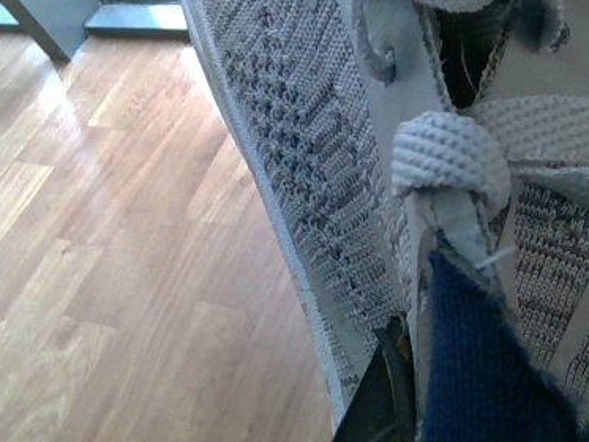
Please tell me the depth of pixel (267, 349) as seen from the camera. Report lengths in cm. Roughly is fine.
84 centimeters
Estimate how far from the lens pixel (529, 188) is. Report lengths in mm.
78 millimeters
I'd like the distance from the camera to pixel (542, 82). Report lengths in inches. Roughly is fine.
3 inches
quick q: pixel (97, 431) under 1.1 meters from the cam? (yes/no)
Yes
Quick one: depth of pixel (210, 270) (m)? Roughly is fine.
0.94 meters
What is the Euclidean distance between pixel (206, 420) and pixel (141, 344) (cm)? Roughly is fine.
16 centimeters
